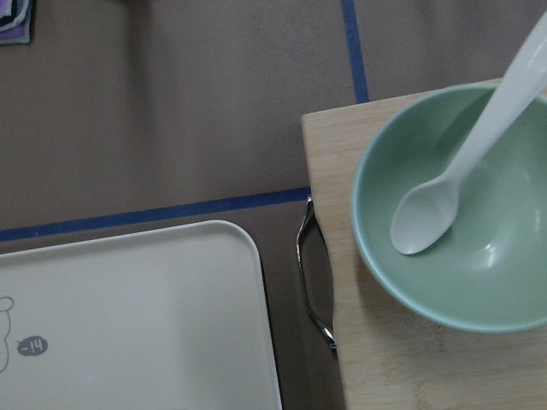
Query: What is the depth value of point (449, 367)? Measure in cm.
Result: 27.5 centimetres.
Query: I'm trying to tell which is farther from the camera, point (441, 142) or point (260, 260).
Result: Point (260, 260).
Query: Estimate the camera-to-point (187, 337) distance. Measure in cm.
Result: 31.5 centimetres.
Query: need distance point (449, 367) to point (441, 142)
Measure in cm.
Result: 15.6 centimetres.
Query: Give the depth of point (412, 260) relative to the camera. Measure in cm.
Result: 25.8 centimetres.
